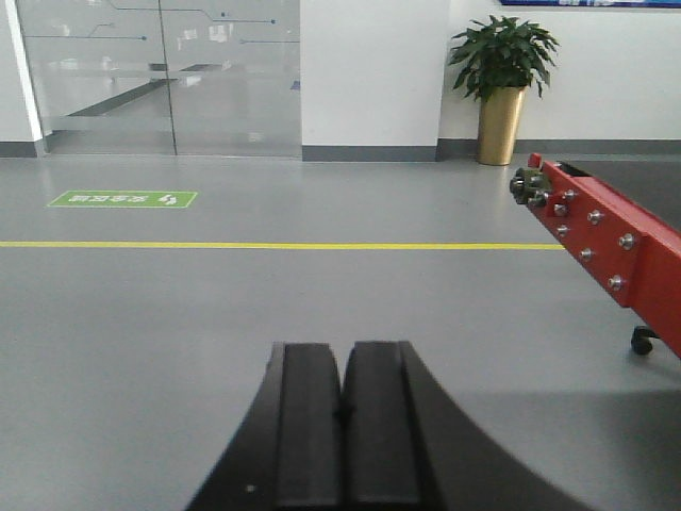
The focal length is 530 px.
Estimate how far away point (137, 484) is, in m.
1.192
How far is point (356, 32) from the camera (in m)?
3.363
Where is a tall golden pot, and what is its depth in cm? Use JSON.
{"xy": [500, 112], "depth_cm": 346.3}
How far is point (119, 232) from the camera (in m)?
2.490
